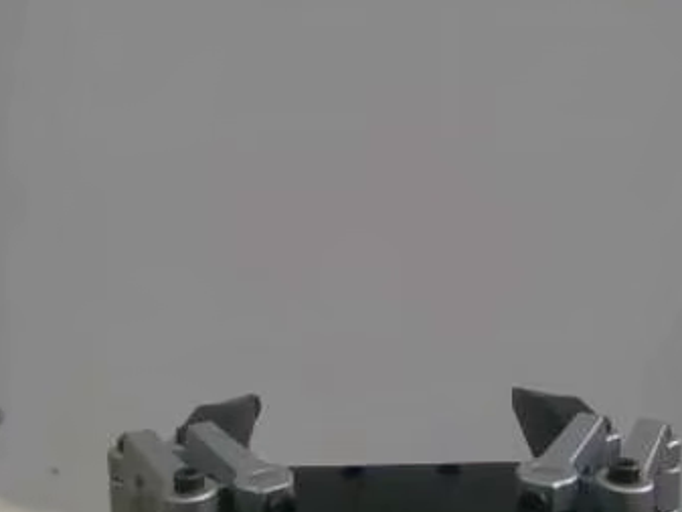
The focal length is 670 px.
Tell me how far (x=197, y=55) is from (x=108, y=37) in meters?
0.077

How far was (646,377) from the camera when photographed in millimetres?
499

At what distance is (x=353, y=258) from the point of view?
1.723 feet

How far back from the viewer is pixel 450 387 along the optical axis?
1.694 ft

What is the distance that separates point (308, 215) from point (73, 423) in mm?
261

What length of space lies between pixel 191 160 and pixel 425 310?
223 millimetres

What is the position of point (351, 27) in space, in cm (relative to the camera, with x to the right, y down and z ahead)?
(0.8, -17.9, 52.4)

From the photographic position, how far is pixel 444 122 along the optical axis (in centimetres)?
51.6

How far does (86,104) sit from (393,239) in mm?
276

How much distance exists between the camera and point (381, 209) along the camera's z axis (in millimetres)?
522

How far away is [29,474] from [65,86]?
1.060 feet

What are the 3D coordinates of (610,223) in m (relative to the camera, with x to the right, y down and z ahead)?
(0.207, -0.025, 0.503)

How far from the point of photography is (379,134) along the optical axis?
0.522m

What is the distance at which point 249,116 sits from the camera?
536mm

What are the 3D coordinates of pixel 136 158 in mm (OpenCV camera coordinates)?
(-166, -79, 550)

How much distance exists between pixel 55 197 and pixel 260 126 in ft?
0.595

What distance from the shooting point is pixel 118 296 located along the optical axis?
0.554m

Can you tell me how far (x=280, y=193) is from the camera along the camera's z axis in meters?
0.534
